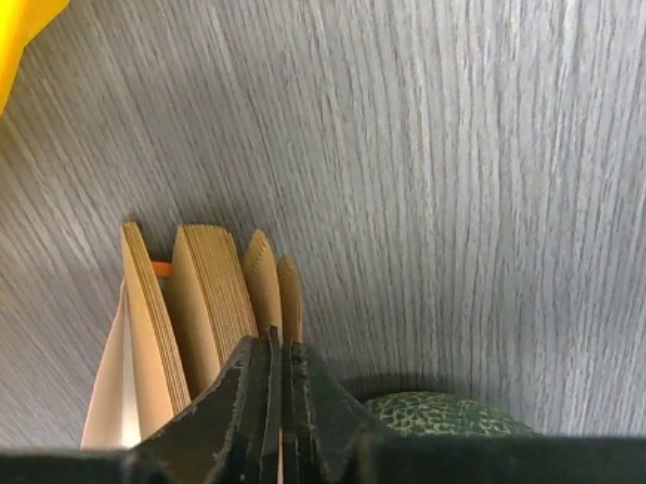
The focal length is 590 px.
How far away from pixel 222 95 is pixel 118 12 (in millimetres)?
32

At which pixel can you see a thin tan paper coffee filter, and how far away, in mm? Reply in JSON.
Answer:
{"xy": [265, 288], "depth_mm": 170}

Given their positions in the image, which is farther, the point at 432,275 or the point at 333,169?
the point at 432,275

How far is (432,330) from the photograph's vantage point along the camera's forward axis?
0.700ft

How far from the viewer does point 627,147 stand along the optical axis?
16.5cm

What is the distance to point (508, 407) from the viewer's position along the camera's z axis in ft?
0.79

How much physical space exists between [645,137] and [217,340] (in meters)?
0.13

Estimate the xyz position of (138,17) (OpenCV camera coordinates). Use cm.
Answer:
(-4.5, -5.5, 14.3)

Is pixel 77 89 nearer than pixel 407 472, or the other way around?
pixel 407 472

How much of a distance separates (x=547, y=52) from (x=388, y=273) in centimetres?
8.1

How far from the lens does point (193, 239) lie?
0.17 meters

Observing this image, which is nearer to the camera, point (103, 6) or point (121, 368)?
point (103, 6)

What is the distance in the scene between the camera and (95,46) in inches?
5.80

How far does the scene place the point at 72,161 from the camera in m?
0.17

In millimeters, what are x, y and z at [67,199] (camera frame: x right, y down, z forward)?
(-79, -13, 178)

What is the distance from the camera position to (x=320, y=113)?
159mm

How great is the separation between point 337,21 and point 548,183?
0.253 ft

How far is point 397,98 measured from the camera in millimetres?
157
